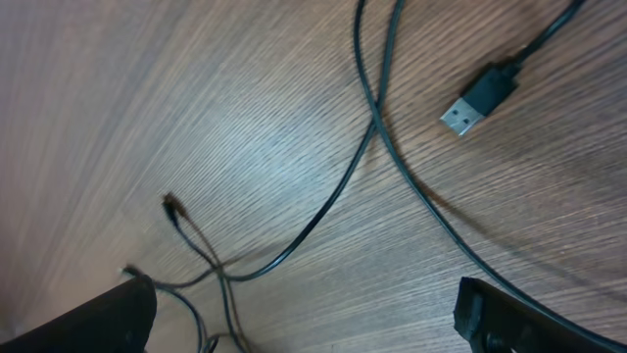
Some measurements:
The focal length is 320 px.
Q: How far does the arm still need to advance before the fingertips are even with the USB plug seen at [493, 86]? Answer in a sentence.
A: To be level with the USB plug seen at [493, 86], the gripper must still advance 2.4 inches.
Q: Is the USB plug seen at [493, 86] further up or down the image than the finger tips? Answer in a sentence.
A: The USB plug seen at [493, 86] is further up in the image.
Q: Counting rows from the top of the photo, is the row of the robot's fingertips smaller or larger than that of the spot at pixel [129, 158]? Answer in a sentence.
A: The row number is larger for the robot's fingertips.
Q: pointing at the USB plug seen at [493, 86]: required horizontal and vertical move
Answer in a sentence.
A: The sideways and vertical offset from the gripper's axis to the USB plug seen at [493, 86] is 2.9 inches right and 2.0 inches up.
